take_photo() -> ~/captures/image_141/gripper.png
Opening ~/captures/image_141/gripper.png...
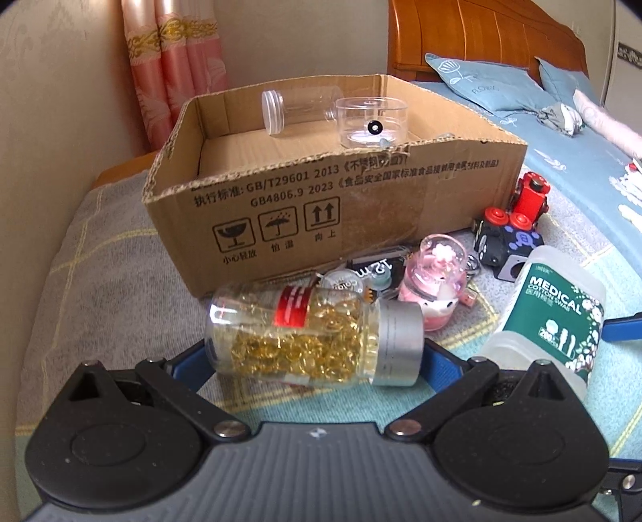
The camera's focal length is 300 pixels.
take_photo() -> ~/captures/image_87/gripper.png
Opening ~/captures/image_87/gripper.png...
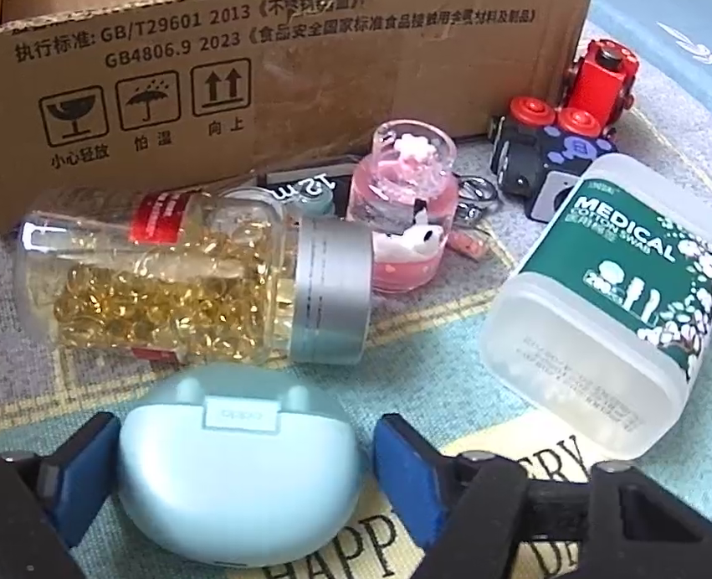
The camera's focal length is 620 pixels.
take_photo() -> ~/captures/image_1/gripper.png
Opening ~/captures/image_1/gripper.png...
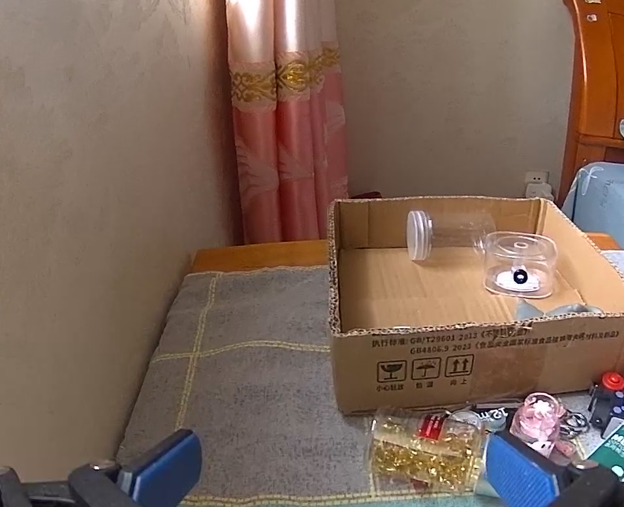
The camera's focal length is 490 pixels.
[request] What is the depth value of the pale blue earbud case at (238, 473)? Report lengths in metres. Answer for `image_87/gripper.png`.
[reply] Roughly 0.13 metres from the viewpoint.
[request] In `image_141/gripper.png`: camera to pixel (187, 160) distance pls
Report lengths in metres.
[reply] Around 0.22 metres.
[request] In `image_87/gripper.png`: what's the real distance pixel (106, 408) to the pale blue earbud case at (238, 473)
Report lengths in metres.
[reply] They're about 0.06 metres apart.
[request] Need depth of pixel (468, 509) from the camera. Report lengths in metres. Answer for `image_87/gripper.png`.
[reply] Around 0.09 metres.
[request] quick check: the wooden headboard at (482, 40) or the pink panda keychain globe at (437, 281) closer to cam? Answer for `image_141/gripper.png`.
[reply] The pink panda keychain globe is nearer the lens.
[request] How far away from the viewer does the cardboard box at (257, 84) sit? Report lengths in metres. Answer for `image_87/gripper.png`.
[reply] The cardboard box at (257, 84) sits about 0.20 metres away.
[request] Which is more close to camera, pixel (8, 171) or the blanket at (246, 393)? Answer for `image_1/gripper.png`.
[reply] Going with pixel (8, 171).
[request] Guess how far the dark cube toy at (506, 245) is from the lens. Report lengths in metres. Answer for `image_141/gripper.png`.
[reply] Roughly 0.17 metres from the viewpoint.
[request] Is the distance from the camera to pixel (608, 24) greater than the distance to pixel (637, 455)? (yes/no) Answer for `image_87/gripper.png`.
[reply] yes
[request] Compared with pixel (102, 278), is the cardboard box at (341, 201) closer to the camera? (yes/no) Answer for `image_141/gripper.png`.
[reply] yes
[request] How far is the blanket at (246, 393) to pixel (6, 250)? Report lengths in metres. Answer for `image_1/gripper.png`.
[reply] I'd say 0.22 metres.
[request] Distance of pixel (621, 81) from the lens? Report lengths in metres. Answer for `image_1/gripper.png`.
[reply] I'd say 1.16 metres.
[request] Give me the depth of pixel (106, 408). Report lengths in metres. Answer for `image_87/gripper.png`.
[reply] I'd say 0.16 metres.
